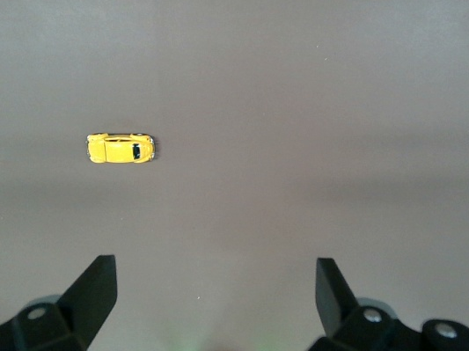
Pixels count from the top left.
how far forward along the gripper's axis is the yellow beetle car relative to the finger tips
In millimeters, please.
Around 376 millimetres
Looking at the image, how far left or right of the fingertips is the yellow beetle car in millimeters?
Left 201 millimetres
